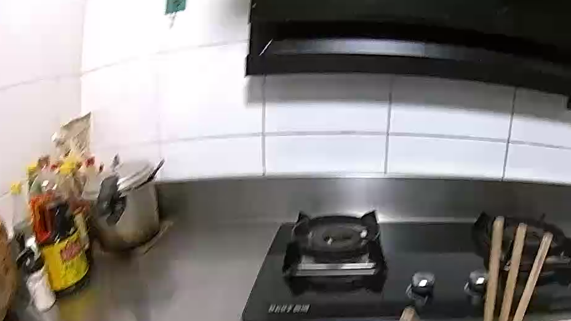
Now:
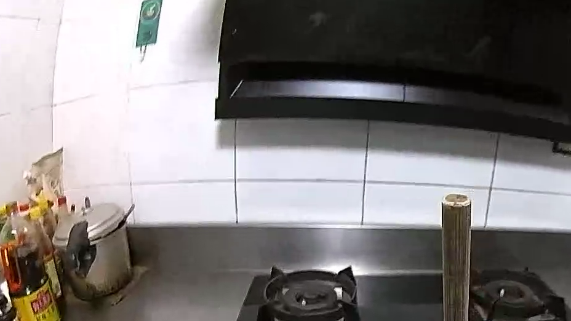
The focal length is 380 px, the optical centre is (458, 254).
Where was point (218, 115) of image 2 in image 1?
[248, 72]
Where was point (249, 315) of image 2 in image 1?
[275, 259]
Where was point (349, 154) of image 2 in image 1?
[373, 108]
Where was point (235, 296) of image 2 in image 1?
[261, 242]
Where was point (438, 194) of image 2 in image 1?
[458, 146]
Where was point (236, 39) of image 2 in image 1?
[265, 2]
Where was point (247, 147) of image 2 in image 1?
[275, 102]
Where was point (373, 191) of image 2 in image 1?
[396, 143]
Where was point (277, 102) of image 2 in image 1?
[305, 58]
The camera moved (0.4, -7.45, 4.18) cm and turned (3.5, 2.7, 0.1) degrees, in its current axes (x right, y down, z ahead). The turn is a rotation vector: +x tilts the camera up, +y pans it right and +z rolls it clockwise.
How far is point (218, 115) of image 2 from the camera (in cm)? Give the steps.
Match in image 1: (248, 72)
Lens distortion: too large to triangulate
Estimated depth ≈ 67.5 cm
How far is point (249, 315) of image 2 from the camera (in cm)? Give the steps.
Match in image 1: (275, 259)
Lens distortion: too large to triangulate
Estimated depth ≈ 68.2 cm
